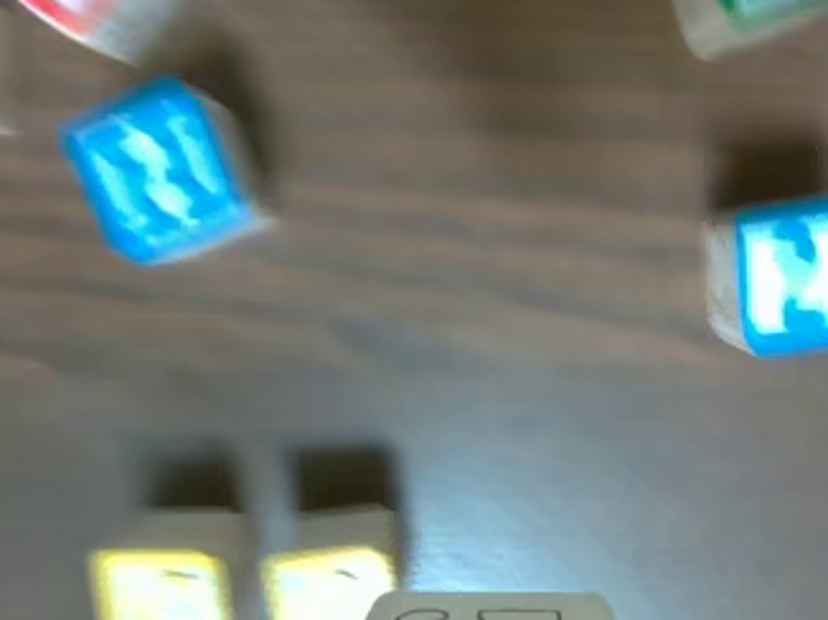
What gripper opening do I need for the blue block @ (148, 151)?
1: 34 mm 2: 8 mm 3: 17 mm
Answer: 1
Please report the distance between the lens and the blue block @ (148, 151).
1: 330 mm 2: 181 mm 3: 600 mm
Answer: 2
